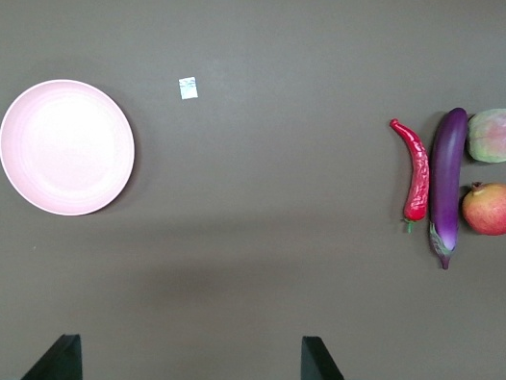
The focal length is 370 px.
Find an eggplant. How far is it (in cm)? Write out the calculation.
Location: (449, 141)
Opposite edges: (438, 256), (452, 110)
Apparent size = √((452 − 438)² + (256 − 110)²) = 147 px
True size ≈ 22.5 cm
Distance from the camera = focal length × true size ÷ apparent size = 370 × 22.5 ÷ 147 = 56.6 cm
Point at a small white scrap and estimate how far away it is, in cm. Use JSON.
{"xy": [189, 83], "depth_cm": 55.3}
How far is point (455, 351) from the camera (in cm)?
63.0
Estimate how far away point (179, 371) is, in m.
0.627
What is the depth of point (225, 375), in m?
0.630
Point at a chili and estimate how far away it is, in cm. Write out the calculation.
Location: (416, 209)
Opposite edges: (406, 127), (421, 219)
Apparent size = √((421 − 406)² + (219 − 127)²) = 93 px
True size ≈ 14.2 cm
Distance from the camera = focal length × true size ÷ apparent size = 370 × 14.2 ÷ 93 = 56.5 cm
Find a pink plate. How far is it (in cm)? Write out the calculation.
Location: (66, 141)
Opposite edges: (66, 80), (66, 215)
Apparent size = 215 − 80 = 135 px
True size ≈ 19.6 cm
Distance from the camera = focal length × true size ÷ apparent size = 370 × 19.6 ÷ 135 = 53.7 cm
